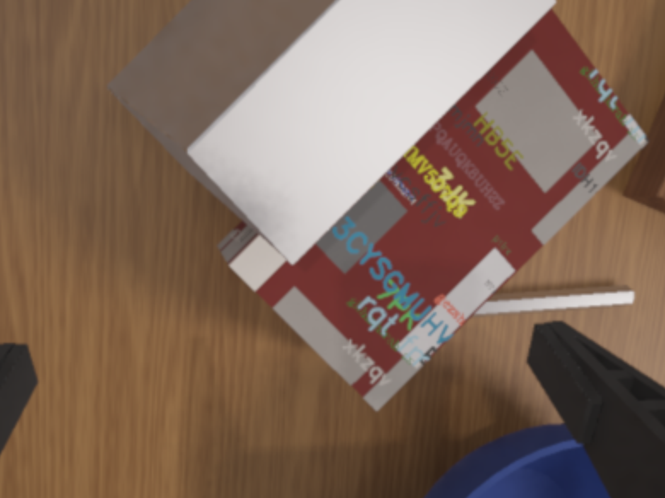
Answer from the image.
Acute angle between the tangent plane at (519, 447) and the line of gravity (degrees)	5°
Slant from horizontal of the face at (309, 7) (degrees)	67°
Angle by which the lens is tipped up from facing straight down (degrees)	14°
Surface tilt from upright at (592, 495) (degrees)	53°
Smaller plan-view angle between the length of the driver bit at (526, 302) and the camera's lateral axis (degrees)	2°
